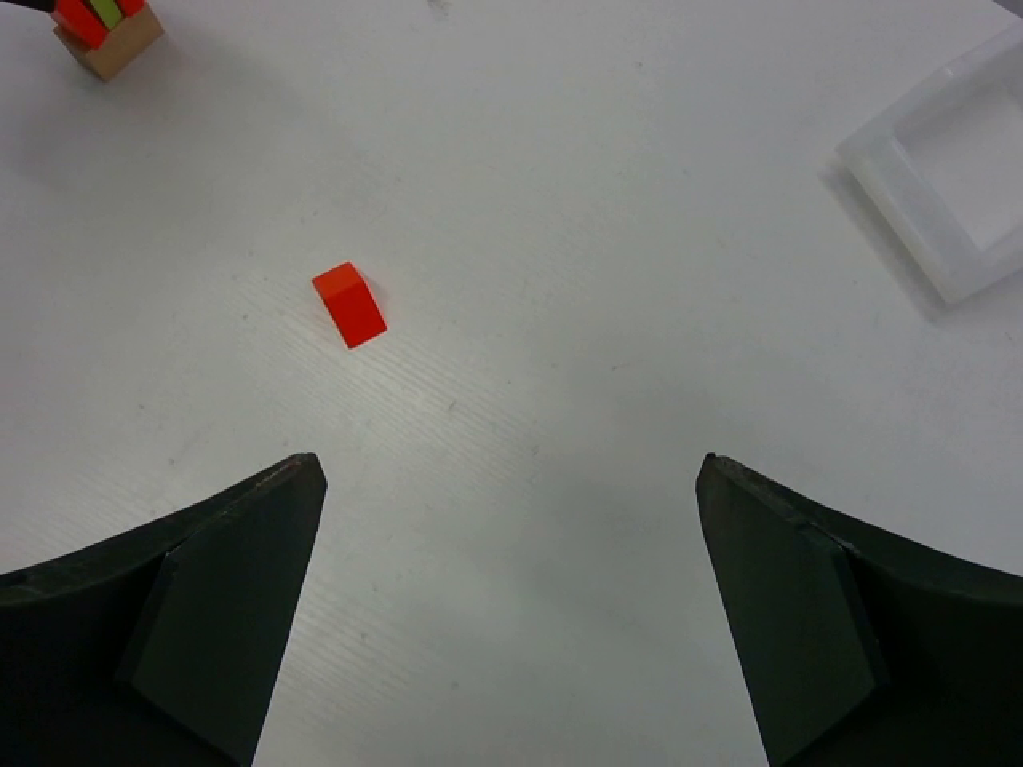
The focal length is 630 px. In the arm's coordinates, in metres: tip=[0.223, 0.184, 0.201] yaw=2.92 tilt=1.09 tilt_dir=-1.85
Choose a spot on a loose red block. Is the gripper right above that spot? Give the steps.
Loose red block: pixel (347, 302)
Where the gripper would land: (473, 503)
Error right in the image ≈ -0.071 m
Error up in the image ≈ 0.108 m
Image right, in the arm's axes = (cos(yaw), sin(yaw)) = (cos(2.92), sin(2.92)) = (-0.976, 0.220)
Image up, in the arm's axes = (-sin(yaw), cos(yaw)) = (-0.220, -0.976)
Move = error right * image right + error up * image up = -0.071 * (-0.976, 0.220) + 0.108 * (-0.220, -0.976) = (0.046, -0.121) m
Goal = tip + move = (0.223, 0.184) + (0.046, -0.121) = (0.269, 0.063) m
Distance to move = sqrt(0.046^2 + (-0.121)^2) = 0.129 m
Lined up (within 0.02 m)? 0.129 >= 0.02, so no
